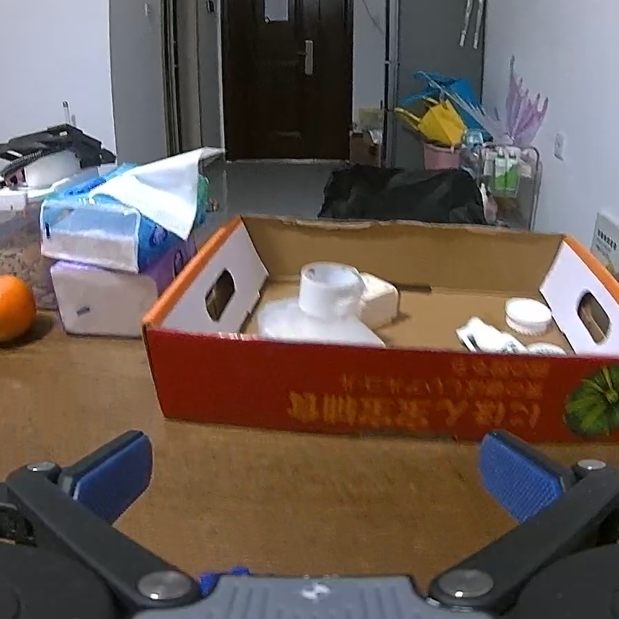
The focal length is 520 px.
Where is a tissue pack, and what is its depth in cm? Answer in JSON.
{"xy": [87, 226], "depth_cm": 37.7}
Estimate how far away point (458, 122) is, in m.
2.35
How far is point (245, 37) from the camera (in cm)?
408.4
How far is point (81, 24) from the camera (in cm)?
213.6
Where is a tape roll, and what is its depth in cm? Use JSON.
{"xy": [333, 288], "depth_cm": 34.3}
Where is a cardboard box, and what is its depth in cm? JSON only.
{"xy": [214, 372], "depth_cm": 29.7}
